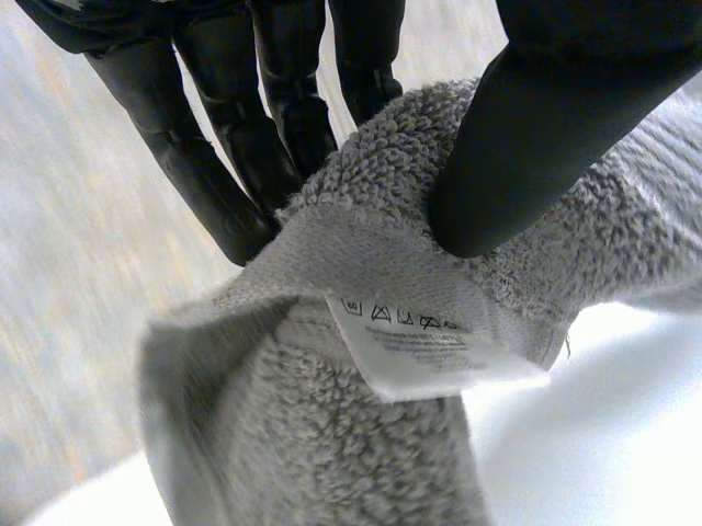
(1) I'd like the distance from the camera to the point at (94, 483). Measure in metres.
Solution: About 0.493 metres.
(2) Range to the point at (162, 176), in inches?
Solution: About 19.5 inches.
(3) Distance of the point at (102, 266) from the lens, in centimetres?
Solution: About 48.4 centimetres.
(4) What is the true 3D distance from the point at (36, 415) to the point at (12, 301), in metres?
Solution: About 0.131 metres.
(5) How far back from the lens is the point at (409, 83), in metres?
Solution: About 0.621 metres.
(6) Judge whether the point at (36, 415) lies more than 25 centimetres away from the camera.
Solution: Yep.
